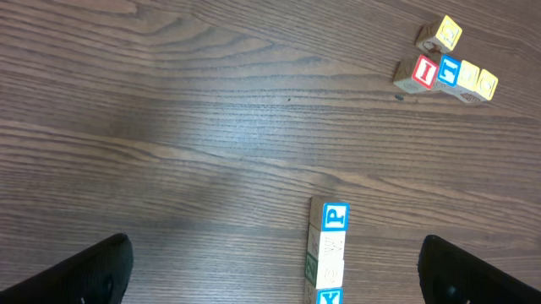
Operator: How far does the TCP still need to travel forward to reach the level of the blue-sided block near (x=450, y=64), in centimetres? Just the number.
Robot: 25.6
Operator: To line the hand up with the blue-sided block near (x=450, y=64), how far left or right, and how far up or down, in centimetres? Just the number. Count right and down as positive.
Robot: [20.6, -2.6]
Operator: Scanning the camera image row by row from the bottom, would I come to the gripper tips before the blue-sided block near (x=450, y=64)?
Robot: yes
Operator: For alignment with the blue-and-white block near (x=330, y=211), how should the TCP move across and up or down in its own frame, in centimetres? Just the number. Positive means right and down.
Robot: [6.0, 10.4]
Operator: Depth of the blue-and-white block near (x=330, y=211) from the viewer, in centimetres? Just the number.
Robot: 27.9
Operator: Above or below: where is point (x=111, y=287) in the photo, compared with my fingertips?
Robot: below
